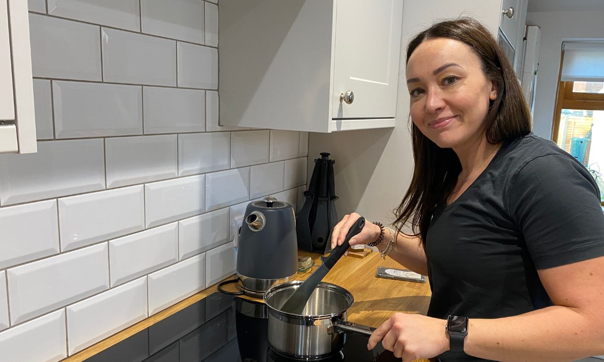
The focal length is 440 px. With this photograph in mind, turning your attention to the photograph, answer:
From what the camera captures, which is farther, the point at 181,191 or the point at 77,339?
the point at 181,191

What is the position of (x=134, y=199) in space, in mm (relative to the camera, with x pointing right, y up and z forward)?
(-400, -43, 1063)

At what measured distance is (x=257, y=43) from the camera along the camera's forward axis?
1225mm

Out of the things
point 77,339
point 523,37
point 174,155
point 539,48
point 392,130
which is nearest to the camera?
point 77,339

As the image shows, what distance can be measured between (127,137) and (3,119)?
22.8 inches

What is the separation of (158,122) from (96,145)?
18 centimetres

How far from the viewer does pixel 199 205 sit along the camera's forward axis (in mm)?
1271

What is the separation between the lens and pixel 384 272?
1.50m

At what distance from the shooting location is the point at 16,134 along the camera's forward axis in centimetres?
48

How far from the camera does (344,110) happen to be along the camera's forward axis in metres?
1.21

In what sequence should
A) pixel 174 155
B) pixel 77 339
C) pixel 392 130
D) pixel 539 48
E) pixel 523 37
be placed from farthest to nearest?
pixel 539 48 > pixel 523 37 > pixel 392 130 > pixel 174 155 > pixel 77 339

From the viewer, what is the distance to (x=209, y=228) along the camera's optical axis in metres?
1.32

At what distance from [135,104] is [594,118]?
378 centimetres

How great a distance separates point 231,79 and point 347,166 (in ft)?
2.21

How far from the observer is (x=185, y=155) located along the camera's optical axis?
120 centimetres

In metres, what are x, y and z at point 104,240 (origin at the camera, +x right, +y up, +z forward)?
(-0.45, -0.13, 1.00)

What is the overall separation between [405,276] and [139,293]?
0.83m

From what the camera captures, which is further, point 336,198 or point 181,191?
point 336,198

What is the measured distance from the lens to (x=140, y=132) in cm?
106

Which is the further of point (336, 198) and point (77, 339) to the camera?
point (336, 198)

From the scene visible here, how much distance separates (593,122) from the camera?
11.8ft

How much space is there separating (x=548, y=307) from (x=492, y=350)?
0.39 ft

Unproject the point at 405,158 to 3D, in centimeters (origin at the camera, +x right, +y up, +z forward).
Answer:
(39, 8, 165)
